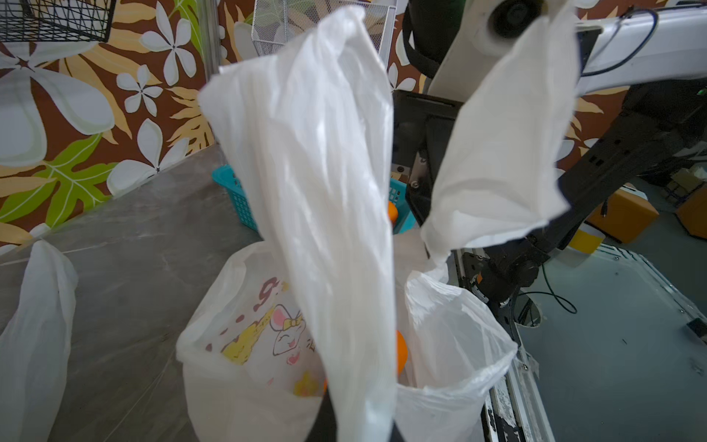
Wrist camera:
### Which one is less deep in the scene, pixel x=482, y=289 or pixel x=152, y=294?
When pixel x=482, y=289 and pixel x=152, y=294 are compared by distance to the camera, the closer is pixel x=152, y=294.

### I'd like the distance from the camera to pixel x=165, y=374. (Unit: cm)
Pixel x=165, y=374 sits 28.8 cm from the camera.

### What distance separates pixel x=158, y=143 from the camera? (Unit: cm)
The scene depth at pixel x=158, y=143 is 59.1 cm.

